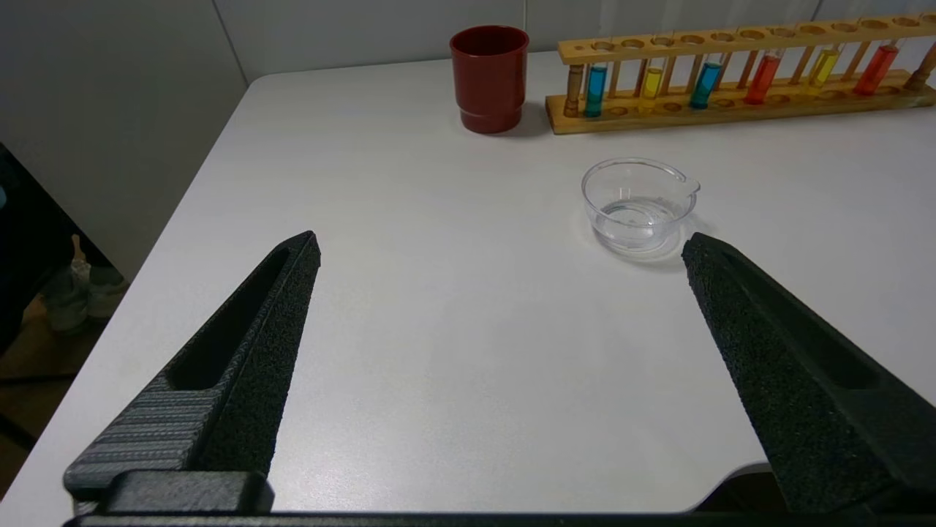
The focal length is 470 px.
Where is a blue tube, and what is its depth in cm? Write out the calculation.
Position in the image: (710, 70)
Edge pixels: (697, 108), (712, 62)
Apparent size = √((712 − 697)² + (108 − 62)²) = 48 px
Real size ≈ 4.6 cm
Depth = focal length × real size / apparent size = 470 × 4.6 / 48 = 45.0 cm
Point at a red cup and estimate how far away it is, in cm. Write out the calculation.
Position in the image: (488, 101)
Edge pixels: (455, 79), (524, 79)
Apparent size = 524 − 455 = 69 px
Real size ≈ 7.1 cm
Depth = focal length × real size / apparent size = 470 × 7.1 / 69 = 48.4 cm
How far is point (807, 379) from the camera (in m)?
0.08
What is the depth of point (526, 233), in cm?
40.4
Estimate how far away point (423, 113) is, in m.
0.55
